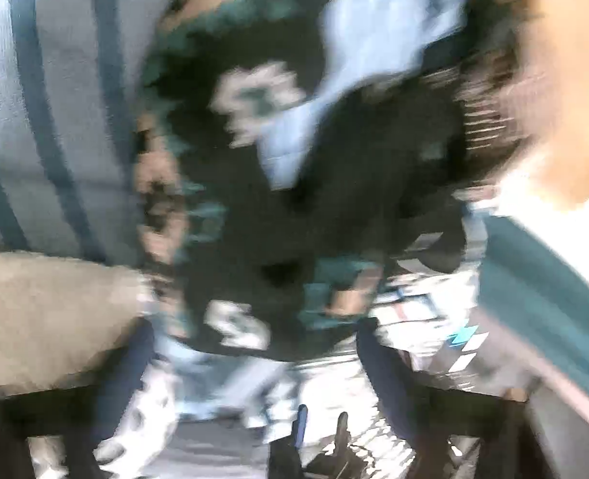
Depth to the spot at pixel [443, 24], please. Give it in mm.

246 mm

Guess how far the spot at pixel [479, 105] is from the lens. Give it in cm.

29.4 cm

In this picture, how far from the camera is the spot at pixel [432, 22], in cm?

24.4 cm

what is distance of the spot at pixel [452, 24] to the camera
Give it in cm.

24.5 cm

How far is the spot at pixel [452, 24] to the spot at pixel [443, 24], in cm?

1.5 cm

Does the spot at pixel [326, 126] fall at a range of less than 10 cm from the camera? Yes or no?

No

